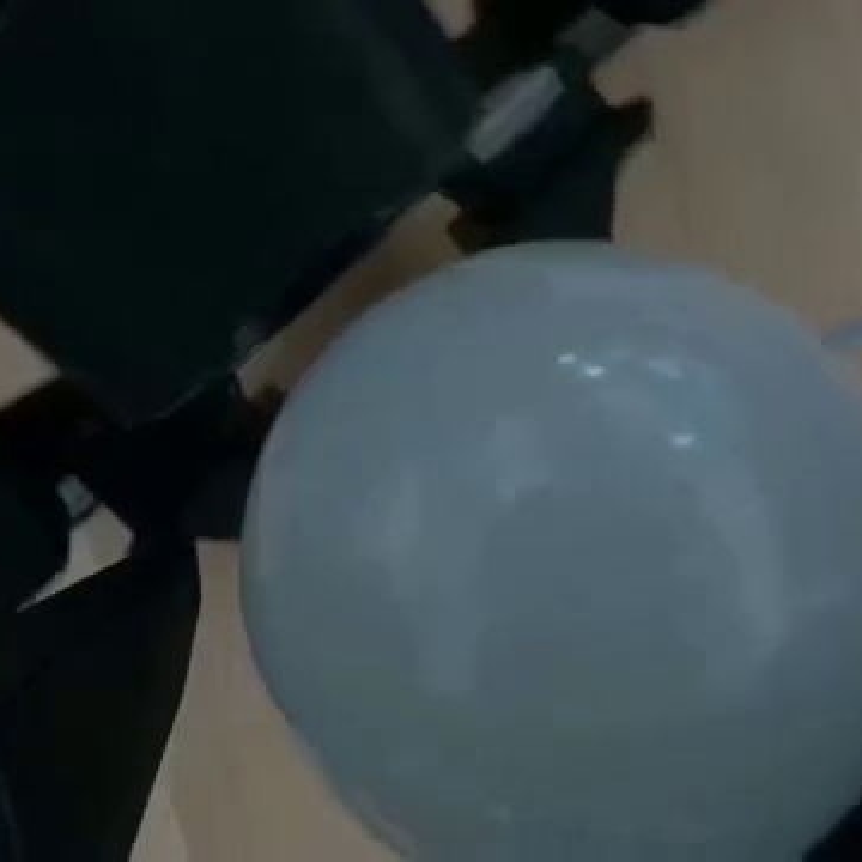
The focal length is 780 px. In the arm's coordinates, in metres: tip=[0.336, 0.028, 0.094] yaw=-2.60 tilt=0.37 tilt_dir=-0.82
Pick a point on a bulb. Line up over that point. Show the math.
Bulb: at (587, 623)
Where the gripper would land: (443, 566)
Offset right in the picture: about 0.012 m
Offset up in the picture: about 0.002 m
Picture right, in the arm's axes = (cos(yaw), sin(yaw)) = (cos(-2.60), sin(-2.60)) = (-0.857, -0.516)
Picture up, in the arm's axes = (-sin(yaw), cos(yaw)) = (0.516, -0.857)
Move = offset right * picture right + offset up * picture up = 0.012 * (-0.857, -0.516) + 0.002 * (0.516, -0.857) = (-0.009, -0.008) m
Goal = tip + move = (0.336, 0.028) + (-0.009, -0.008) = (0.327, 0.020) m
Length of the move = sqrt((-0.009)^2 + (-0.008)^2) = 0.012 m
Lined up to begin with (within 0.02 m)? 0.012 < 0.02, so yes
